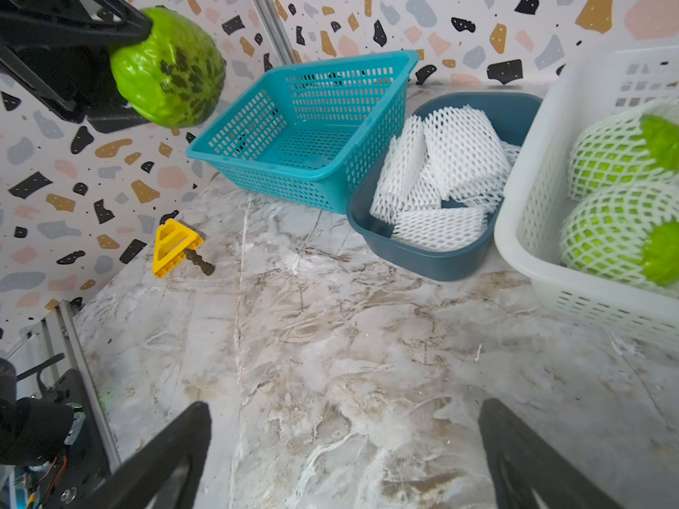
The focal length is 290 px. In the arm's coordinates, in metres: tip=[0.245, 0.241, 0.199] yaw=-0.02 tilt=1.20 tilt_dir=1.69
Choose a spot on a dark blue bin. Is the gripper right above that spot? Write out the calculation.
Dark blue bin: at (511, 110)
Where the gripper would land: (425, 474)
Gap right in the picture ≈ 0.170 m
Gap up in the picture ≈ 0.331 m
Picture right, in the arm's axes = (cos(yaw), sin(yaw)) = (cos(-0.02), sin(-0.02)) = (1.000, -0.020)
Picture up, in the arm's axes = (-sin(yaw), cos(yaw)) = (0.020, 1.000)
Move = gap right × picture right + gap up × picture up = 0.170 × (1.000, -0.020) + 0.331 × (0.020, 1.000) = (0.177, 0.328) m
New position = tip + move = (0.245, 0.241) + (0.177, 0.328) = (0.422, 0.569) m
Distance to move = √(0.177² + 0.328²) = 0.373 m
Lined up (within 0.02 m)? 0.373 ≥ 0.02, so no
